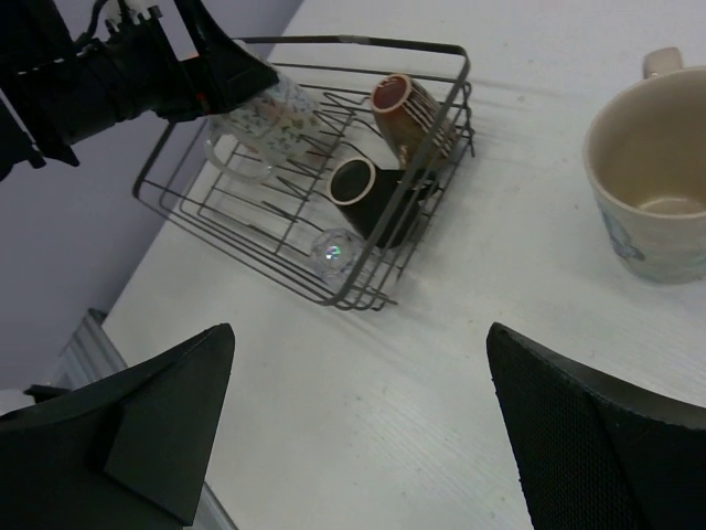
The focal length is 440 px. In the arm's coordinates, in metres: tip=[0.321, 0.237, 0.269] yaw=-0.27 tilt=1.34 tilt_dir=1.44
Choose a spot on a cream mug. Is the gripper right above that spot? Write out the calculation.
Cream mug: at (651, 177)
Where the gripper would land: (519, 406)
Error right in the picture ≈ 0.126 m
Error up in the picture ≈ 0.146 m
Picture right, in the arm's axes = (cos(yaw), sin(yaw)) = (cos(-0.27), sin(-0.27)) = (0.964, -0.267)
Picture up, in the arm's axes = (-sin(yaw), cos(yaw)) = (0.267, 0.964)
Move = error right · picture right + error up · picture up = 0.126 · (0.964, -0.267) + 0.146 · (0.267, 0.964) = (0.160, 0.107) m
New position = tip + move = (0.321, 0.237) + (0.160, 0.107) = (0.481, 0.344) m
Distance to move = √(0.160² + 0.107²) = 0.192 m
Lined up (within 0.02 m)? 0.192 ≥ 0.02, so no
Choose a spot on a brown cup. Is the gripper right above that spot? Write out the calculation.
Brown cup: at (403, 105)
Where the gripper would land: (519, 406)
Error right in the picture ≈ -0.039 m
Error up in the picture ≈ 0.240 m
Picture right, in the arm's axes = (cos(yaw), sin(yaw)) = (cos(-0.27), sin(-0.27)) = (0.964, -0.267)
Picture up, in the arm's axes = (-sin(yaw), cos(yaw)) = (0.267, 0.964)
Move = error right · picture right + error up · picture up = -0.039 · (0.964, -0.267) + 0.240 · (0.267, 0.964) = (0.026, 0.242) m
New position = tip + move = (0.321, 0.237) + (0.026, 0.242) = (0.347, 0.479) m
Distance to move = √(0.026² + 0.242²) = 0.243 m
Lined up (within 0.02 m)? 0.243 ≥ 0.02, so no
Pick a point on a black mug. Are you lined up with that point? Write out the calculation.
Black mug: at (370, 193)
Where the gripper would land: (519, 406)
Error right in the picture ≈ -0.078 m
Error up in the picture ≈ 0.169 m
Picture right, in the arm's axes = (cos(yaw), sin(yaw)) = (cos(-0.27), sin(-0.27)) = (0.964, -0.267)
Picture up, in the arm's axes = (-sin(yaw), cos(yaw)) = (0.267, 0.964)
Move = error right · picture right + error up · picture up = -0.078 · (0.964, -0.267) + 0.169 · (0.267, 0.964) = (-0.030, 0.184) m
New position = tip + move = (0.321, 0.237) + (-0.030, 0.184) = (0.291, 0.421) m
Distance to move = √((-0.030)² + 0.184²) = 0.186 m
Lined up (within 0.02 m)? 0.186 ≥ 0.02, so no
